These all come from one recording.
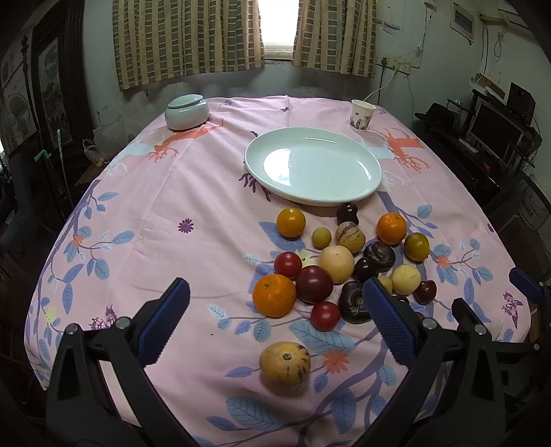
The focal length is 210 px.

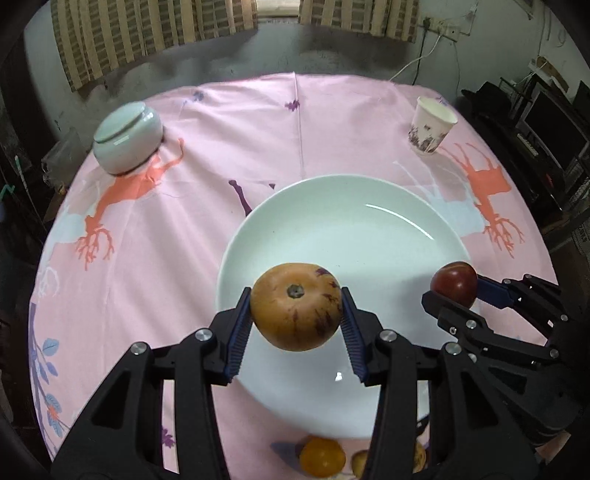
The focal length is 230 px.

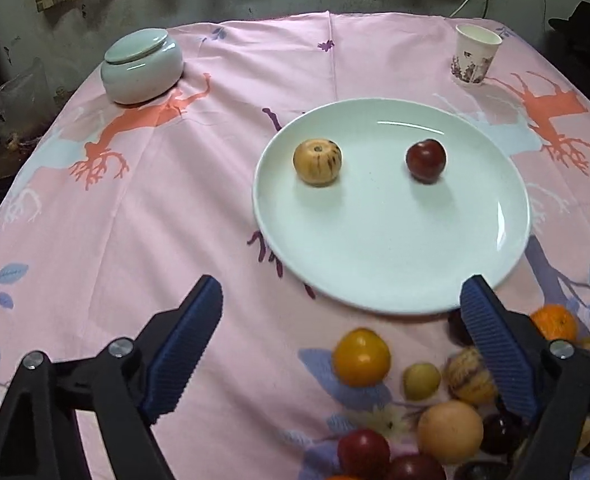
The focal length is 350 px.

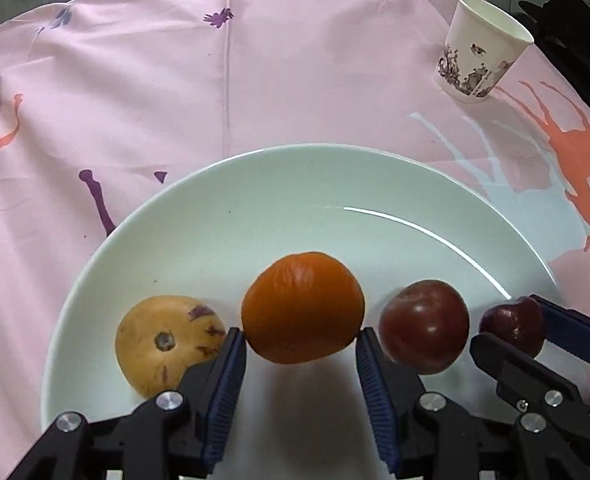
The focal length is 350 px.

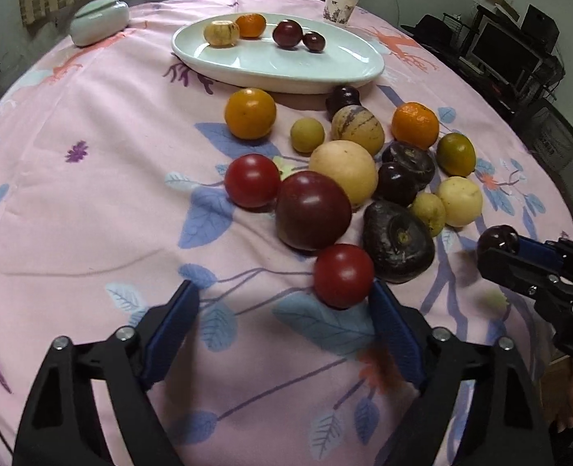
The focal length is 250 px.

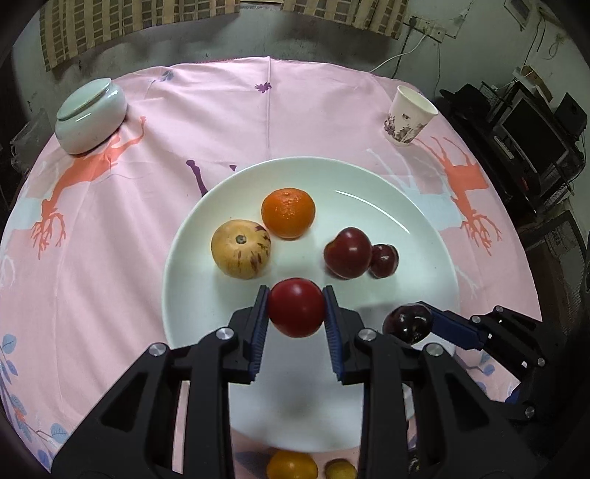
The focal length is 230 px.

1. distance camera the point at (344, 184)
225mm
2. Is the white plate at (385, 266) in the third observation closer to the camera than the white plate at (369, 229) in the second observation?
no
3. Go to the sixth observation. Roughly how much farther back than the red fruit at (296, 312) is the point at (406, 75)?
696mm
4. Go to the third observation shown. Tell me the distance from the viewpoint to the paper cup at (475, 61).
383mm
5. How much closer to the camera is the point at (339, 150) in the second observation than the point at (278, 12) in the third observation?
657mm
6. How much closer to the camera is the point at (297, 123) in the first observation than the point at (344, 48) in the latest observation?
163mm
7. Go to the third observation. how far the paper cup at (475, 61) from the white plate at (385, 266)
339mm
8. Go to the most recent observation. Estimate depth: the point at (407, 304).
124mm
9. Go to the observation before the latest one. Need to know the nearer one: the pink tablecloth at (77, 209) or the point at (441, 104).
the pink tablecloth at (77, 209)
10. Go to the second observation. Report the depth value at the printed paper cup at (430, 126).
265mm
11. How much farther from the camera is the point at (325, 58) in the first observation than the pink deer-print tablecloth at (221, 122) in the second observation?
493mm
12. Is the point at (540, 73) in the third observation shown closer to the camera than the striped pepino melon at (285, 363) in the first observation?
no
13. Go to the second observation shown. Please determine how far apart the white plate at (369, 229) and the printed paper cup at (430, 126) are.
198mm
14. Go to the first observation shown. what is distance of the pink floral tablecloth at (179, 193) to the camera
340mm
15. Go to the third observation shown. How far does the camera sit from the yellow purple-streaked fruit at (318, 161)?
303mm
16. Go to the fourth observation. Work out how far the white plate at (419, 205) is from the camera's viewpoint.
176mm
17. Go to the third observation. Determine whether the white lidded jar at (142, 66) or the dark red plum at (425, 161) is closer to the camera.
the dark red plum
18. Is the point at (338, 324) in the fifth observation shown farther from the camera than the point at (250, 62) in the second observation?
no
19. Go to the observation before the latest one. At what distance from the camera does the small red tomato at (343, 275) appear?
108mm
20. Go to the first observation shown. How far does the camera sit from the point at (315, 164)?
398mm
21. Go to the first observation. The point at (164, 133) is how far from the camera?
526mm
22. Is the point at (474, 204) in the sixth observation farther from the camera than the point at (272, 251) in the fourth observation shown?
yes
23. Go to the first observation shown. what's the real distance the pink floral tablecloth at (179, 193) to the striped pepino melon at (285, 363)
309mm
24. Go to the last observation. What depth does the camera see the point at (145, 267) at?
168mm
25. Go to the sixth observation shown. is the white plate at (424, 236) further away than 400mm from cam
no
